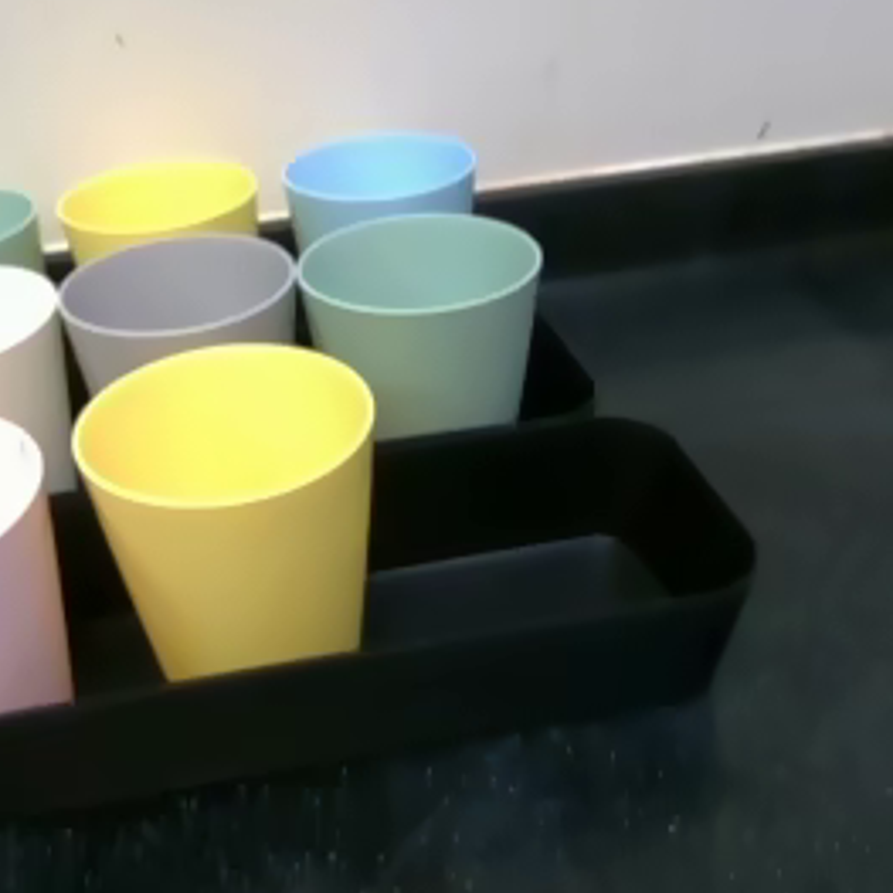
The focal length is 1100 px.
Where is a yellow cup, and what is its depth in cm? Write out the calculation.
Position in the image: (225, 436)
Edges: (209, 347), (265, 664)
Apparent span = √((265 − 209)² + (664 − 347)²) = 322 px
Real span ≈ 8.9 cm
Distance = focal length × real span ÷ apparent span = 1100 × 8.9 ÷ 322 = 30.4 cm
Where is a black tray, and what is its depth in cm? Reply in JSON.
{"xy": [565, 551], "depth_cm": 36.1}
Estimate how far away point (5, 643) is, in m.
0.262
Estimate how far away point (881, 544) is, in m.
0.357
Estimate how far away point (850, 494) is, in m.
0.381
